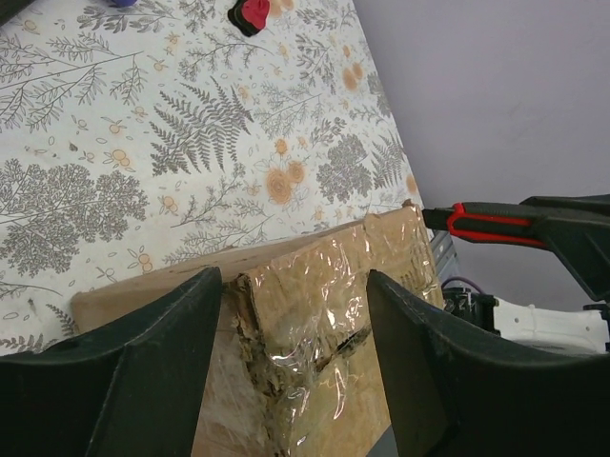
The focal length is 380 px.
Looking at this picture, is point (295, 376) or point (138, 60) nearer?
point (295, 376)

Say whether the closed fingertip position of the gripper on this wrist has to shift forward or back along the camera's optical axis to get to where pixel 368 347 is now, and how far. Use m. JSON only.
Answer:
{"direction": "forward", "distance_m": 0.045}

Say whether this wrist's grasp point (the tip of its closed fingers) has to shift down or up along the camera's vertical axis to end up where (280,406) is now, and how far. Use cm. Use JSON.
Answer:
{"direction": "down", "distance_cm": 4.9}

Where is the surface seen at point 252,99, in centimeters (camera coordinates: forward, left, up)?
(46.1, 5.6, 16.4)

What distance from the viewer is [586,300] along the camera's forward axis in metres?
0.710

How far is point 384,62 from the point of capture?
738 mm

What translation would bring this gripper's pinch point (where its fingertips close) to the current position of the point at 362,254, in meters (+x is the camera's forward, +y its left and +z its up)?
(0.057, -0.037, 0.005)

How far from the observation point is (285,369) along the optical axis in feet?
0.483

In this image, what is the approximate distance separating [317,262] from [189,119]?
28.1cm

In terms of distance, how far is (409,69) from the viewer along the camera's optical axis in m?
0.717

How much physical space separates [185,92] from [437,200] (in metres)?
0.579

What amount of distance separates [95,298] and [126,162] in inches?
5.30

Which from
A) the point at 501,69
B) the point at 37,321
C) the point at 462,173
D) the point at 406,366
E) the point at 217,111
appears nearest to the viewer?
the point at 406,366

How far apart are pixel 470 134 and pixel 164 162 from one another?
0.578 meters

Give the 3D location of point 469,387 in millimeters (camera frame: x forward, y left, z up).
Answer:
(63, -29, -26)

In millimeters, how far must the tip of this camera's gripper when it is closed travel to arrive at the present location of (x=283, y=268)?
11

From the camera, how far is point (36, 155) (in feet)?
0.938

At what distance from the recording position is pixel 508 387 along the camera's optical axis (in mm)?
51

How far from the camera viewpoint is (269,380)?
0.143m

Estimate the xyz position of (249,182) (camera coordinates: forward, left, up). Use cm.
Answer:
(43.7, 5.6, 5.8)

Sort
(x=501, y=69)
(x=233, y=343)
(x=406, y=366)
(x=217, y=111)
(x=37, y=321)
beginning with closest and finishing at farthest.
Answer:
(x=406, y=366)
(x=233, y=343)
(x=37, y=321)
(x=217, y=111)
(x=501, y=69)

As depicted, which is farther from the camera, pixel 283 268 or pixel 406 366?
pixel 283 268

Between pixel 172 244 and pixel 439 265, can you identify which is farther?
pixel 439 265

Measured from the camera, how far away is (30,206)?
0.912 feet

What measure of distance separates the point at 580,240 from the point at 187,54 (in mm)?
402

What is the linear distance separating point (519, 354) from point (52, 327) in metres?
0.310

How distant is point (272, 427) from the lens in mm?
142
